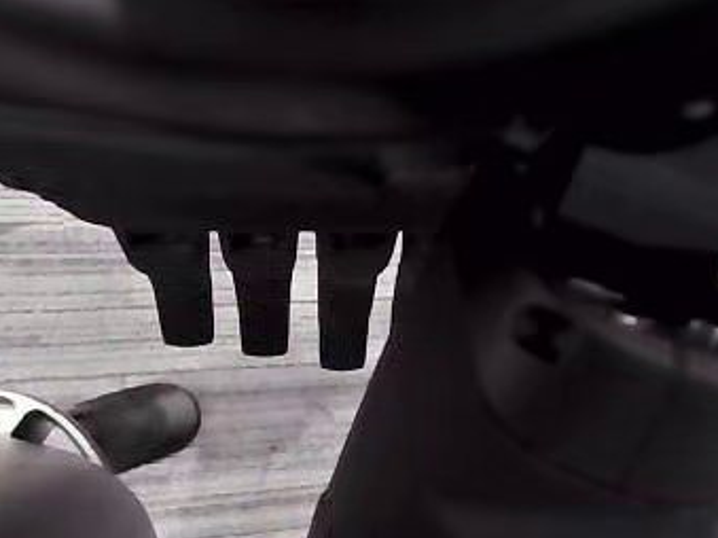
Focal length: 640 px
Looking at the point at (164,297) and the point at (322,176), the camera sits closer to the point at (322,176).
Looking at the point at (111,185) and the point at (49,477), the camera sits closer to the point at (111,185).
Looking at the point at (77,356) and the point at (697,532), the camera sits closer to the point at (697,532).
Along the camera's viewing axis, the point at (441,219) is 6.8 cm out.
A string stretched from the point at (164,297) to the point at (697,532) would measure 10.8 cm.
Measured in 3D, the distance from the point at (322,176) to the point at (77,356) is 56.5 cm.
